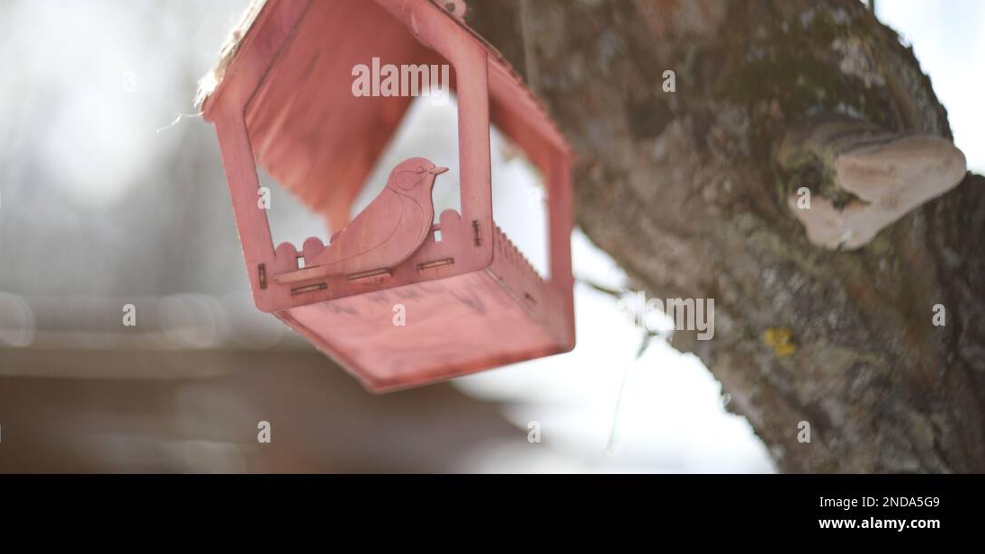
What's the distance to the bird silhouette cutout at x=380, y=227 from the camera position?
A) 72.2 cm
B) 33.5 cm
A
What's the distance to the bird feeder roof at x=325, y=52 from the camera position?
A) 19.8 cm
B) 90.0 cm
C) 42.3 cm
B
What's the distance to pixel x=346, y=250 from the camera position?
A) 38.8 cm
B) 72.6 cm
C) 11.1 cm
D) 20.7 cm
B
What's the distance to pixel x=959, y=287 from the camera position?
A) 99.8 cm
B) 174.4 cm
A
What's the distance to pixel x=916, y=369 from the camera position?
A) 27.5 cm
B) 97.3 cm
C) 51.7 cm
B
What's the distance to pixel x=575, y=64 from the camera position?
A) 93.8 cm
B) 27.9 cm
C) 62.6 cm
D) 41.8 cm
A
